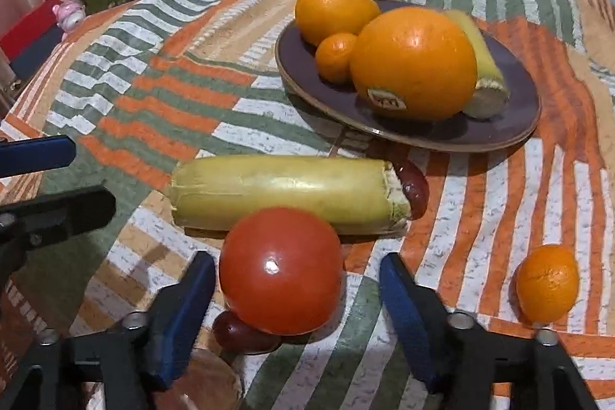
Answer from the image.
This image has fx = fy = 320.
Question: In an unaltered print of this photo, which half, right or left, should you tell a friend to check for the part of the plate near (456,134)?
Answer: right

Question: Should a person facing the camera turn left to look at the striped patchwork cloth near (177,77)?
Answer: no

